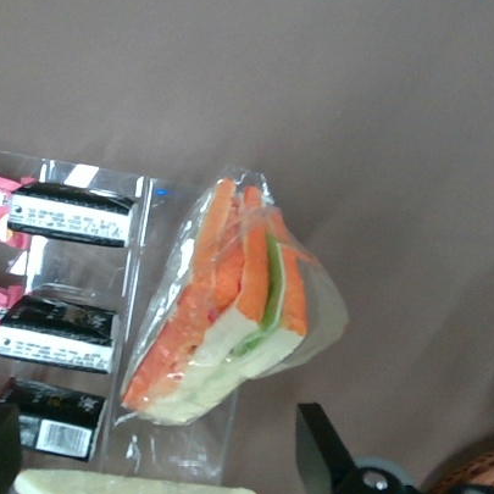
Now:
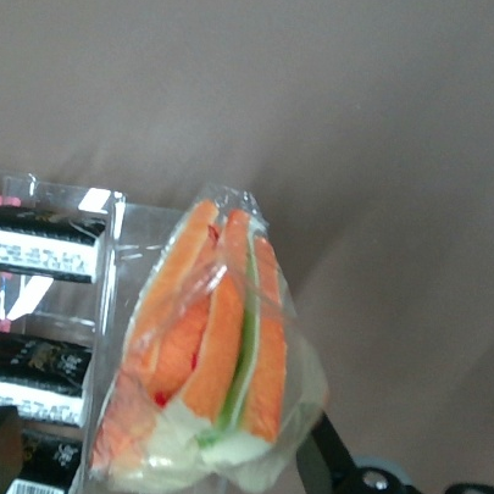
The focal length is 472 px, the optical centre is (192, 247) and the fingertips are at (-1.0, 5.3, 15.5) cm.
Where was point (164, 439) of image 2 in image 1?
[211, 348]
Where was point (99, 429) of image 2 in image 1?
[140, 359]
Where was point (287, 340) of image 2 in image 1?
[303, 278]
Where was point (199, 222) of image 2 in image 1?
[223, 194]
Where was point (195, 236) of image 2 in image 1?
[223, 203]
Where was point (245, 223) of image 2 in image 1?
[259, 197]
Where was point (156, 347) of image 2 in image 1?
[213, 273]
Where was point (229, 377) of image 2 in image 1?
[265, 298]
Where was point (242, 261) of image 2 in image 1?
[261, 223]
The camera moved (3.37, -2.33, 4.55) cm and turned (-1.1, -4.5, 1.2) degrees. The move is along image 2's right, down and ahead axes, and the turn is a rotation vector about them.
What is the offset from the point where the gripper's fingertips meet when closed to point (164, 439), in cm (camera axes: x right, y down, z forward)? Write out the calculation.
Same point in image 1: (211, 348)
Lens distortion: small
With the camera's turn undone = (211, 348) rotated by (1.1, 4.5, -1.2) degrees = (250, 338)
Shift in y = 338 - 439 = -101 px
Pixels from centre = 338 - 247 = 91 px
Depth = (focal length × move down - pixels from centre × move ahead) / shift = (472 × (-2.33) - 91 × 4.55) / (-101) = (-1099.76 - 414.05) / (-101) = -1513.81 / (-101) = 15.0 cm
Right of the camera = (x - centre x) × depth / focal length = (164 - 192) × 15.0 / 472 = -0.9 cm
Down from the camera = (y - centre y) × depth / focal length = (439 - 247) × 15.0 / 472 = 6.1 cm
Offset = (right, down, depth) - fingertips = (-0.9, 6.1, 15.0) - (-1.0, 5.3, 15.5) = (0.1, 0.8, -0.5) cm
Is that point where the fingertips would close? yes
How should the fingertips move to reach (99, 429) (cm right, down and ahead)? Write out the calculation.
Same point in image 1: (140, 359)
Lens distortion: small
With the camera's turn undone = (140, 359) rotated by (1.1, 4.5, -1.2) degrees = (180, 350)
Shift in x = 180 - 99 = 81 px
Pixels from centre = 180 - 192 = -12 px
Depth = (focal length × move right - pixels from centre × move ahead) / shift = (472 × 3.37 - (-12) × 4.55) / 81 = (1590.64 - (-54.6)) / 81 = 1645.24 / 81 = 20.3 cm
Right of the camera = (x - centre x) × depth / focal length = (99 - 192) × 20.3 / 472 = -4.0 cm
Down from the camera = (y - centre y) × depth / focal length = (429 - 247) × 20.3 / 472 = 7.8 cm
Offset = (right, down, depth) - fingertips = (-4.0, 7.8, 20.3) - (-1.0, 5.3, 15.5) = (-3.0, 2.5, 4.8) cm
Is that point where the fingertips would close? no
